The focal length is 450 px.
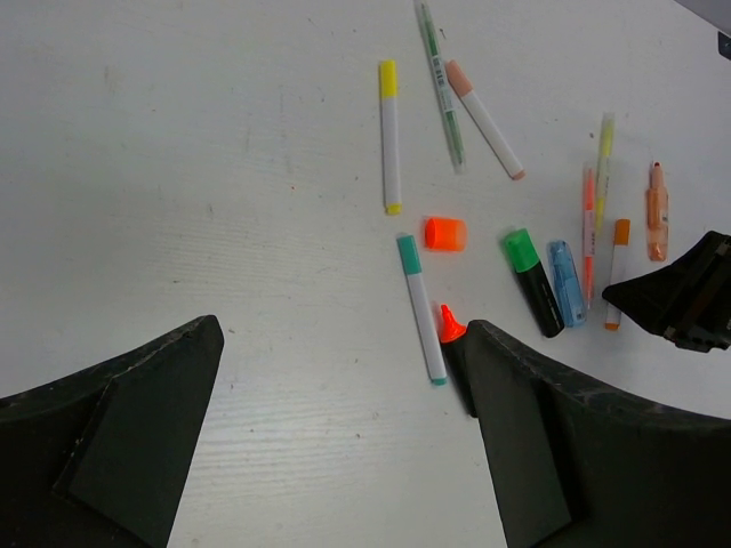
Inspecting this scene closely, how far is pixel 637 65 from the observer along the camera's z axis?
0.53 m

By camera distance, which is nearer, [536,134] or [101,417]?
[101,417]

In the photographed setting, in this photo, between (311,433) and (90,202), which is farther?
(311,433)

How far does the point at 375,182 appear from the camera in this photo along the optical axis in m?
0.35

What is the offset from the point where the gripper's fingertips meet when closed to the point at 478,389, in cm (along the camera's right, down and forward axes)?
(4.2, 1.7, -1.4)

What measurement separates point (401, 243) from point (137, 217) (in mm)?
188

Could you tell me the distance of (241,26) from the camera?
0.31m

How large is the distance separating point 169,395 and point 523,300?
0.36 meters

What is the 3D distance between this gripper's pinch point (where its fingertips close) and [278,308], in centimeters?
16.8

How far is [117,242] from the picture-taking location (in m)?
0.27

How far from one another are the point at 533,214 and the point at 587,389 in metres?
0.38

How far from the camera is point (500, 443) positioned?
0.11 meters

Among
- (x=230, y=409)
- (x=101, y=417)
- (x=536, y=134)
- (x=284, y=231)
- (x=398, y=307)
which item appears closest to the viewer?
(x=101, y=417)

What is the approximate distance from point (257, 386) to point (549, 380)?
24.1cm

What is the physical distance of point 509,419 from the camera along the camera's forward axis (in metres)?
0.11

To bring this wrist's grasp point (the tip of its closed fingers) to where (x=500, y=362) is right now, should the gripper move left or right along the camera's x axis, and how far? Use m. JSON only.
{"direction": "right", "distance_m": 0.042}

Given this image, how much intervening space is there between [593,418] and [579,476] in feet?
0.04

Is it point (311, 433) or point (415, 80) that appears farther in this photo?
point (415, 80)

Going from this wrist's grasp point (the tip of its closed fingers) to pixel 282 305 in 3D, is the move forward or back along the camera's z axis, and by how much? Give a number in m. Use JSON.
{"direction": "forward", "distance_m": 0.162}

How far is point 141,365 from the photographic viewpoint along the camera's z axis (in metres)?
0.10

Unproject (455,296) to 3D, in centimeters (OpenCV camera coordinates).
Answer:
(8.3, 1.5, 38.0)

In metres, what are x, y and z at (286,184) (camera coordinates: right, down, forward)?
(-0.050, -0.067, 0.318)

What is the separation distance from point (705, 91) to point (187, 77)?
0.66m

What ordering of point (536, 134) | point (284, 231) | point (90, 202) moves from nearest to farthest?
1. point (90, 202)
2. point (284, 231)
3. point (536, 134)

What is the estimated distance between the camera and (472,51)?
0.41 meters

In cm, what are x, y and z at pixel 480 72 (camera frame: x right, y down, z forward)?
(11.3, -18.9, 40.9)

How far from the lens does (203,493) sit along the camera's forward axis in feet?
0.92
